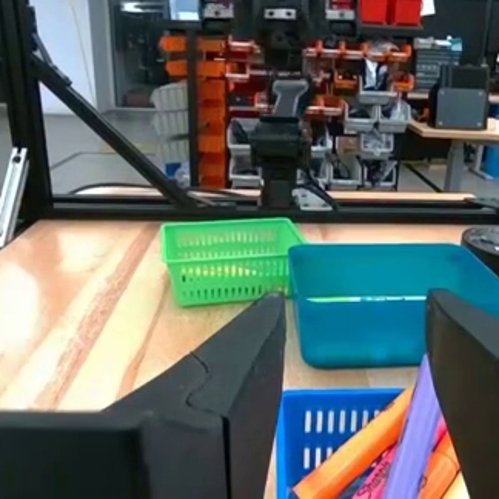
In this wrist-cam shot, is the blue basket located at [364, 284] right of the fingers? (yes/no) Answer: Yes.
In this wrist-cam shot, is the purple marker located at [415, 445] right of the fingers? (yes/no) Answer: Yes.
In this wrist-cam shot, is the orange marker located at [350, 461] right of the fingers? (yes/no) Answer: Yes.
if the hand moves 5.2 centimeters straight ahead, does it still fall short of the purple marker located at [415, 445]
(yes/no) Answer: Yes.
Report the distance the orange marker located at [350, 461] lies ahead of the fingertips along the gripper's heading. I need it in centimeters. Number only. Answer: 10.6
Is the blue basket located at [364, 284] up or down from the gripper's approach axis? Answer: down
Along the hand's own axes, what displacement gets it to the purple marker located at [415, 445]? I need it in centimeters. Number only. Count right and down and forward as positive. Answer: 4.9, 14.8, 11.1
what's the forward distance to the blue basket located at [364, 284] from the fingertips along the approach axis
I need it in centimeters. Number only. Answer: 36.6
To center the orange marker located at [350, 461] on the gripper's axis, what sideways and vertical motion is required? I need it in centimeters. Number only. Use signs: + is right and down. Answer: 1.5, 15.4
